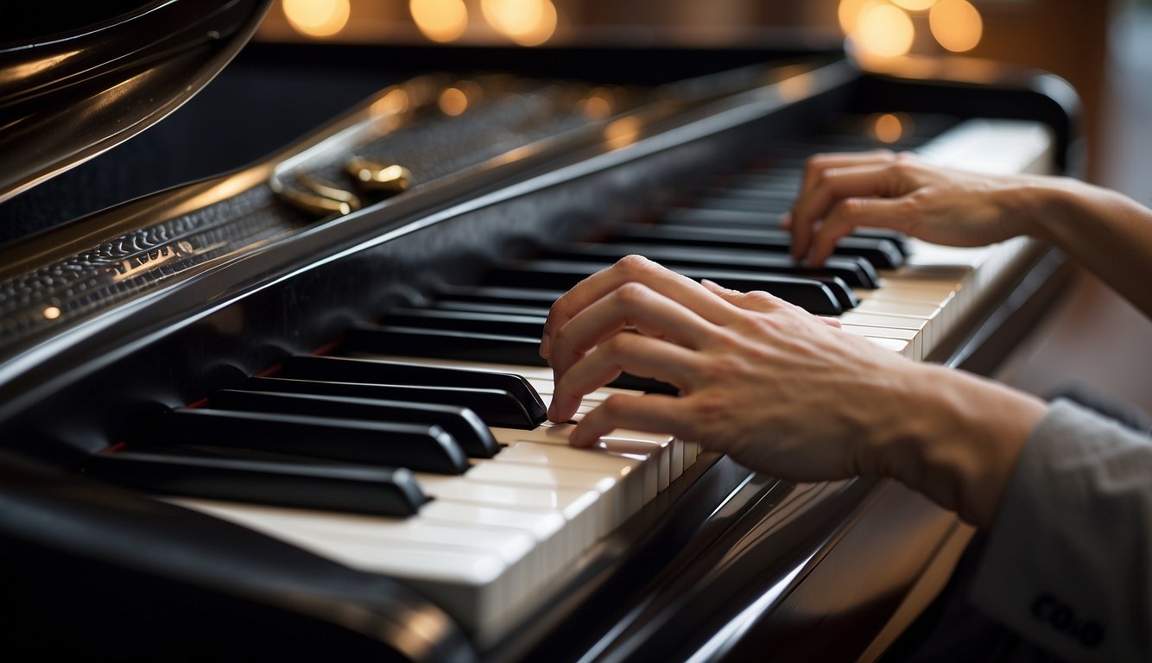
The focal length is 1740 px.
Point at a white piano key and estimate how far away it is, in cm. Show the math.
Position in the image: (399, 558)
Edge pixels: (181, 500), (523, 600)
Size in the image = √((523 - 181)² + (600 - 500)²) = 356 px
True size ≈ 8.5 cm
Depth = focal length × true size / size in the image = 1740 × 8.5 / 356 = 41.5 cm
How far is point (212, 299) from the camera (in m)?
0.515
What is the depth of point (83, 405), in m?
0.471
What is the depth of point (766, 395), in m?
0.485
